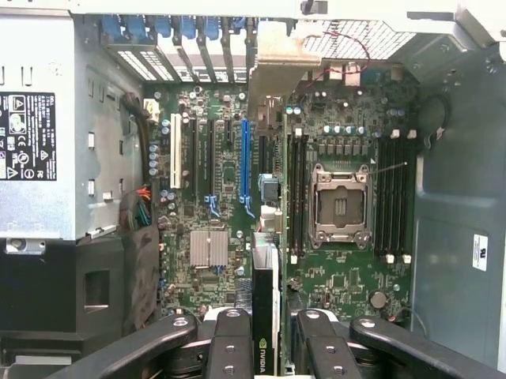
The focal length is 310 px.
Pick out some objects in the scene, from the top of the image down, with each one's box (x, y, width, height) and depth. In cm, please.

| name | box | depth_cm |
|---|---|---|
| green computer motherboard | [147, 69, 270, 252] | 37.7 |
| white pci slot | [170, 114, 12, 75] | 36.3 |
| blue pcie slot | [240, 119, 15, 99] | 36.9 |
| black ram slot | [189, 119, 9, 78] | 37.0 |
| black ram slot | [207, 120, 9, 75] | 37.1 |
| black ram slot | [225, 120, 8, 28] | 36.8 |
| black ram slot | [259, 136, 7, 37] | 37.2 |
| black ram slot | [296, 136, 12, 121] | 37.4 |
| black ram slot | [288, 136, 10, 117] | 37.0 |
| black ram slot | [387, 140, 12, 113] | 37.6 |
| black ram slot | [380, 140, 9, 115] | 37.8 |
| black ram slot | [399, 140, 17, 113] | 37.5 |
| black ram slot | [374, 141, 10, 115] | 37.8 |
| black ram slot | [395, 144, 12, 109] | 37.8 |
| silver cpu socket | [309, 163, 63, 86] | 37.6 |

